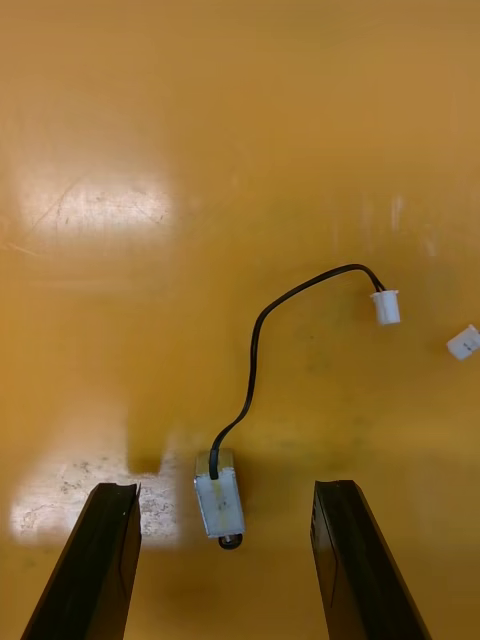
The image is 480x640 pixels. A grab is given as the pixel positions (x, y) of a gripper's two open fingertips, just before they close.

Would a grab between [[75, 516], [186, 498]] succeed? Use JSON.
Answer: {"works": false, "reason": "misses"}

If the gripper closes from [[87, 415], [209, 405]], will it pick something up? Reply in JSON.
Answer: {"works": false, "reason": "misses"}

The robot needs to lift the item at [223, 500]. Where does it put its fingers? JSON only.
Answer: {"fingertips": [[161, 490], [278, 475]]}

